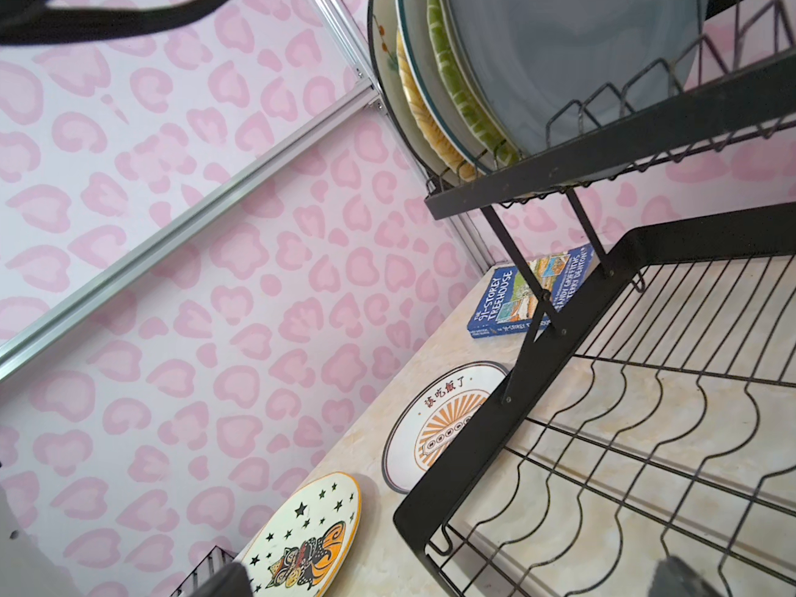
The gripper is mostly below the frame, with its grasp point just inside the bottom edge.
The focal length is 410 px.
Looking at the image, is the rack at (x=729, y=417) situated on the gripper's left or right? -> For the rack at (x=729, y=417), it's right.
Looking at this photo, what's the depth of the rack at (x=729, y=417) (cm)? A rough figure will do. -> Somewhere near 31 centimetres.
